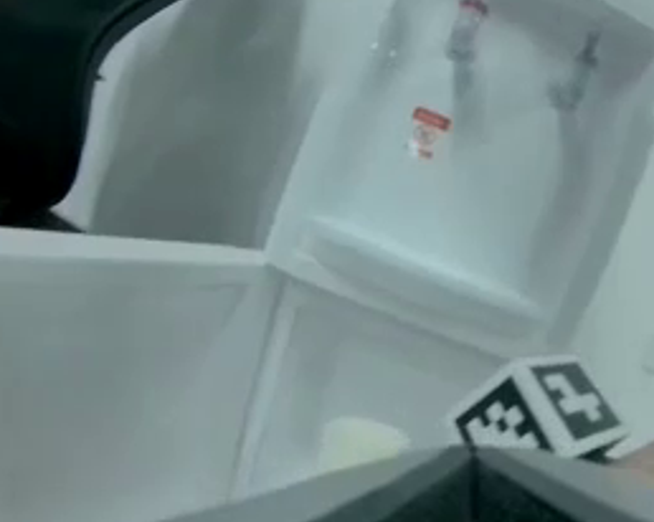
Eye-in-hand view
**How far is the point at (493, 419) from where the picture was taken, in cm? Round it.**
20 centimetres

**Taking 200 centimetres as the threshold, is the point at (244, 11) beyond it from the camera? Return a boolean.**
False

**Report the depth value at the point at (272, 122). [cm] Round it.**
82 centimetres

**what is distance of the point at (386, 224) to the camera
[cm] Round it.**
33 centimetres

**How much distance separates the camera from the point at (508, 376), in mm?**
204 millimetres

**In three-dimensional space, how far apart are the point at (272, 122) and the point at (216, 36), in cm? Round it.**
27 centimetres

